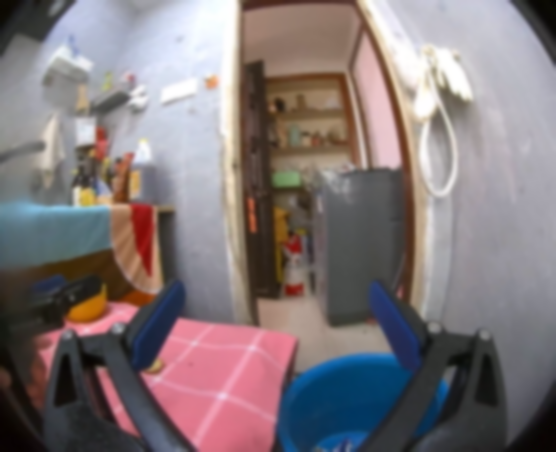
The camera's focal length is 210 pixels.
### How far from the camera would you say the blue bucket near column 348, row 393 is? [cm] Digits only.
30.4

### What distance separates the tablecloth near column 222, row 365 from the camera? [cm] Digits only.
23.0

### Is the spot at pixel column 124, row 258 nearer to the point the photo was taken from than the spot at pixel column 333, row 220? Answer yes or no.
Yes.

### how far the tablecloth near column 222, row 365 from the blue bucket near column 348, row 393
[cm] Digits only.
27.4

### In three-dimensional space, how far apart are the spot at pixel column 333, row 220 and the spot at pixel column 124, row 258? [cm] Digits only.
89.8

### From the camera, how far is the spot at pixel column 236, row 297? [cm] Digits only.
74.8

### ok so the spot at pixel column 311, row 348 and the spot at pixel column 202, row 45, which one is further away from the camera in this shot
spot at pixel column 311, row 348

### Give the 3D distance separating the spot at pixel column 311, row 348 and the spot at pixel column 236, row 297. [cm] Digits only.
50.2

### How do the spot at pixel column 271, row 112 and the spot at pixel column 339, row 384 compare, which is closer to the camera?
spot at pixel column 339, row 384

